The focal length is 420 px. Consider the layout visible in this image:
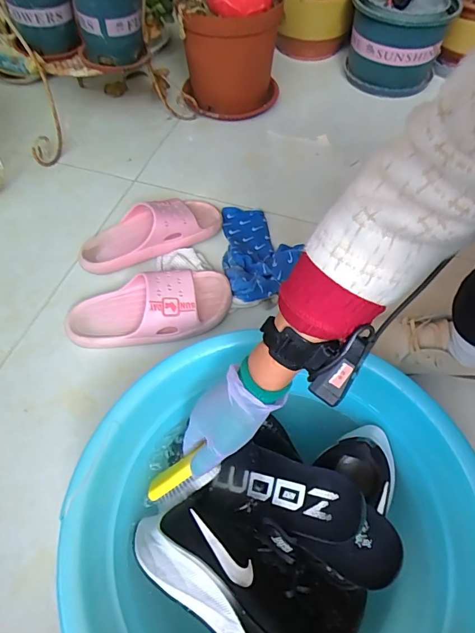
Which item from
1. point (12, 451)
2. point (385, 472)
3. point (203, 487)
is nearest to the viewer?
point (385, 472)

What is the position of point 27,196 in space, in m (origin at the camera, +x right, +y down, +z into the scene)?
(-0.405, -0.231, 0.803)

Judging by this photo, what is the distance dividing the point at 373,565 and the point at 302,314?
0.230 meters

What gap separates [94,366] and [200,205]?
35.2cm

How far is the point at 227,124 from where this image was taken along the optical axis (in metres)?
0.957

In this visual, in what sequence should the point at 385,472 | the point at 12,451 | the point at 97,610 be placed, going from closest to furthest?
the point at 97,610 → the point at 385,472 → the point at 12,451

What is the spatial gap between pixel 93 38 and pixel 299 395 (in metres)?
0.692

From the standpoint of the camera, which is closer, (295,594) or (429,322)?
(295,594)

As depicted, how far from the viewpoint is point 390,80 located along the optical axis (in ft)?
3.364

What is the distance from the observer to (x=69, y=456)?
0.552 m

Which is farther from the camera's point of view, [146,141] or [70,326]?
[146,141]

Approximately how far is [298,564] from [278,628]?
0.068 m

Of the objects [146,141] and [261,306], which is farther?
[146,141]

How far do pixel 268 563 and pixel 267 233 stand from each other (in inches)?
21.17

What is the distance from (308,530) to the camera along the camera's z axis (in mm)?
404

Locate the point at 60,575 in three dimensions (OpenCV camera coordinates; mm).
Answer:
(-157, 229, 368)

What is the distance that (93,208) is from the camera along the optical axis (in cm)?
82.7

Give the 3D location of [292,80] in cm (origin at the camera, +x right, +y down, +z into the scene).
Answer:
(14.8, -63.0, 111.2)

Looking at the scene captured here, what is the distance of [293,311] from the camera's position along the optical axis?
37.5 centimetres

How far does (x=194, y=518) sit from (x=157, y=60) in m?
1.086

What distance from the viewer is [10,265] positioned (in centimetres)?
73.6

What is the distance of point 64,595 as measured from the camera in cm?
36.0

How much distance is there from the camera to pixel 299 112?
3.299 ft
